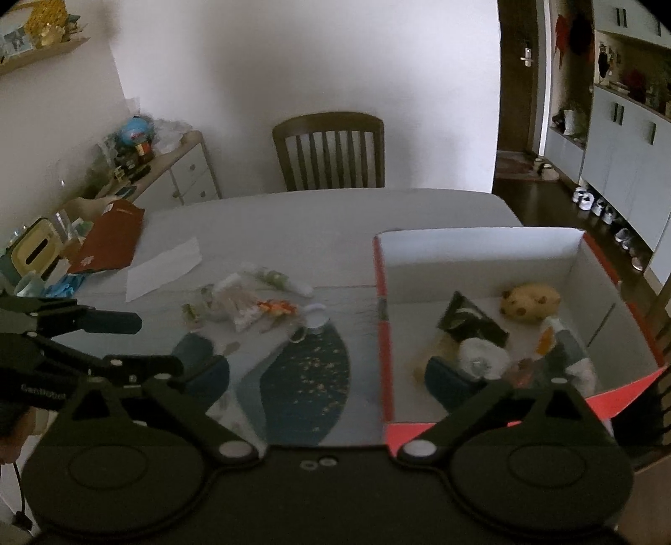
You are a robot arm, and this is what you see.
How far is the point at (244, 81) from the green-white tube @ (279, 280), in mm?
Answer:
They're about 1050 mm apart.
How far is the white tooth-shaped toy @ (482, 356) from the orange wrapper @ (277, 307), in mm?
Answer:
They're about 248 mm apart.
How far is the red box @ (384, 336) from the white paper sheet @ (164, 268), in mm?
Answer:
They're about 465 mm apart.
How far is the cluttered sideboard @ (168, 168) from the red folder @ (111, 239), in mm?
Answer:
They're about 517 mm apart.
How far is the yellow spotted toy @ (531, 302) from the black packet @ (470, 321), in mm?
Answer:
They're about 105 mm apart.
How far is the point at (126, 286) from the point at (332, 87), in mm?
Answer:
They're about 1023 mm apart.
